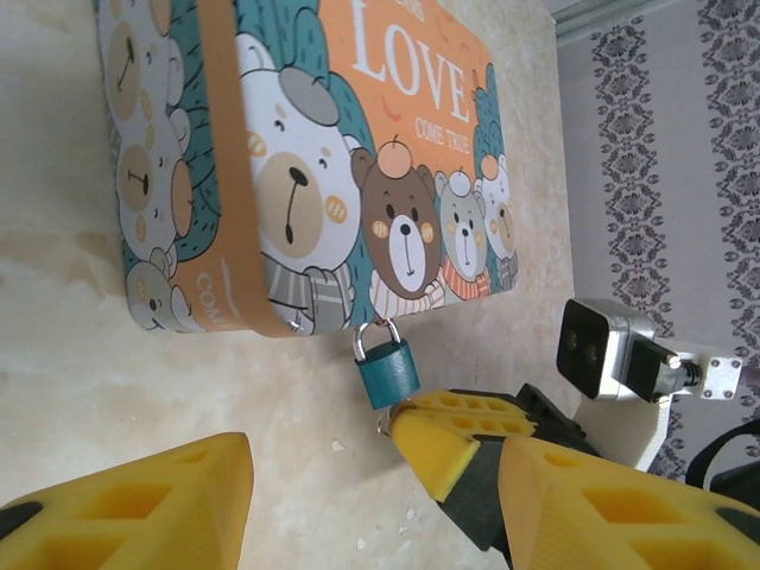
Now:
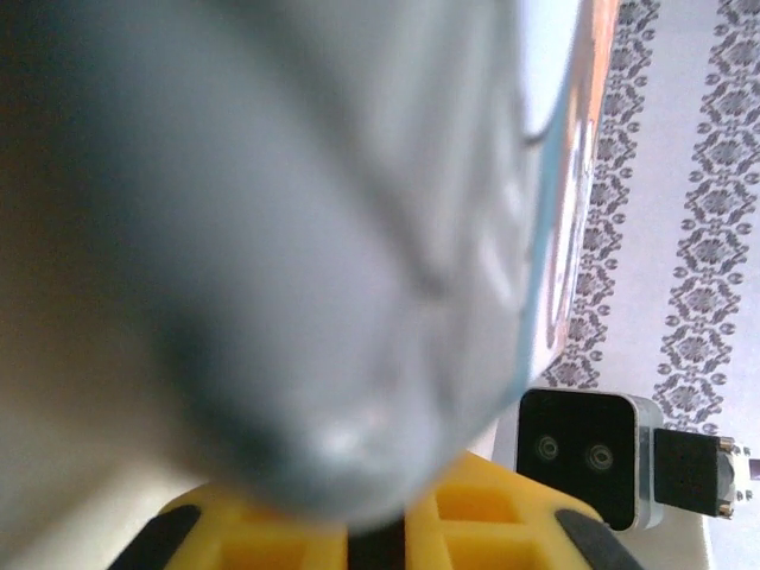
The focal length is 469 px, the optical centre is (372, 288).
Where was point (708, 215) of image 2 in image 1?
[743, 198]
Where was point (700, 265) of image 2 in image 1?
[749, 245]
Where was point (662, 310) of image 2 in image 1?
[723, 297]
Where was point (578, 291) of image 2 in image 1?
[636, 295]
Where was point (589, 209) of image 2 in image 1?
[627, 219]
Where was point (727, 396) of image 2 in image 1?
out of view
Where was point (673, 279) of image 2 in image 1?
[727, 264]
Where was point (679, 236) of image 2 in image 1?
[721, 224]
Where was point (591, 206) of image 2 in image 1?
[628, 215]
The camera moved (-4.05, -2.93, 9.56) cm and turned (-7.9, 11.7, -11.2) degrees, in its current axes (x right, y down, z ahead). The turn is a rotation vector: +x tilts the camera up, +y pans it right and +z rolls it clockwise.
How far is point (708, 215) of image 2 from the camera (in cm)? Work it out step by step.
Same point in image 1: (743, 198)
Lens distortion: small
With the camera's turn undone = (743, 198) rotated by (7.9, -11.7, 11.2) degrees = (629, 204)
Shift in x = 629 - 708 = -79 px
Pixels from centre = 629 - 372 = 257 px
Depth = (focal length × move right - pixels from centre × move ahead) / shift = (469 × (-4.05) - 257 × 9.56) / (-79) = (-1899.45 - 2456.92) / (-79) = -4356.37 / (-79) = 55.1 cm
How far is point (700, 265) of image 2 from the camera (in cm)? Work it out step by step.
Same point in image 1: (749, 245)
Lens distortion: small
With the camera's turn undone = (749, 245) rotated by (7.9, -11.7, 11.2) degrees = (622, 246)
Shift in x = 622 - 700 = -78 px
Pixels from centre = 622 - 372 = 250 px
Depth = (focal length × move right - pixels from centre × move ahead) / shift = (469 × (-4.05) - 250 × 9.56) / (-78) = (-1899.45 - 2390) / (-78) = -4289.45 / (-78) = 55.0 cm
